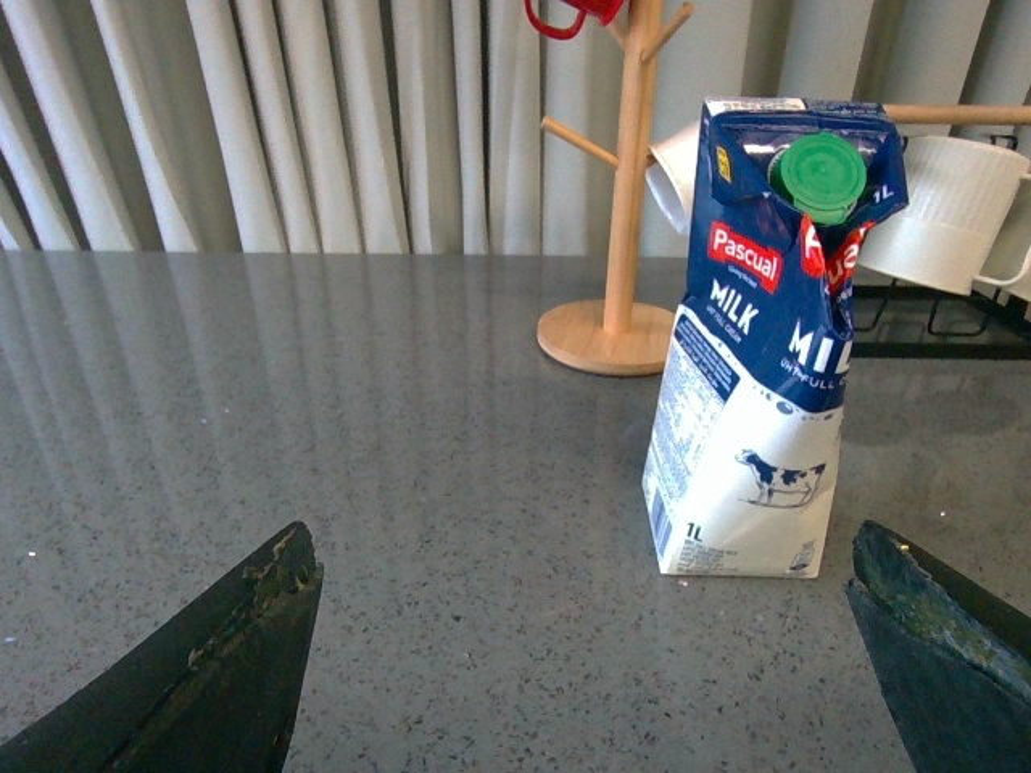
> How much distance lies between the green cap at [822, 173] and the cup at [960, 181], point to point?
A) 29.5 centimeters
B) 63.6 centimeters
A) 29.5 centimeters
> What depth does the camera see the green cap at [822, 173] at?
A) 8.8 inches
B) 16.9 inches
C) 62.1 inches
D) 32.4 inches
A) 8.8 inches
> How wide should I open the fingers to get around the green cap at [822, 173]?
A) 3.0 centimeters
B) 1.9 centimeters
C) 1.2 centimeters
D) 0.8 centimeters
A) 3.0 centimeters
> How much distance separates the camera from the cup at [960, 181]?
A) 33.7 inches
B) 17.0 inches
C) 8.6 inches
B) 17.0 inches
